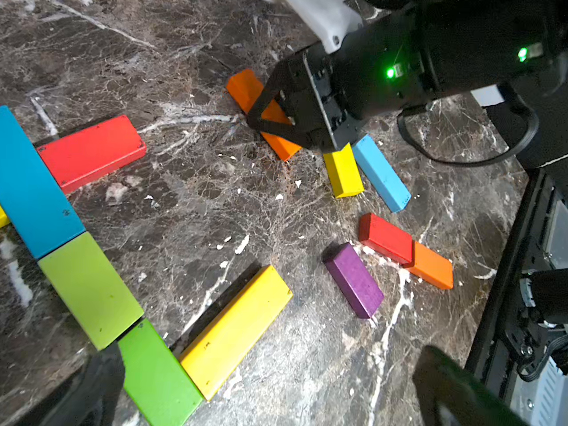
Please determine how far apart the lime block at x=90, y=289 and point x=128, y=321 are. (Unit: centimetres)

3 centimeters

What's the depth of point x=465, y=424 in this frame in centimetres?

8 centimeters

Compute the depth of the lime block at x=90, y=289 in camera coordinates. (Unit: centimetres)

17 centimeters

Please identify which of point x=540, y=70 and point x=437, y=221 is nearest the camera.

point x=540, y=70

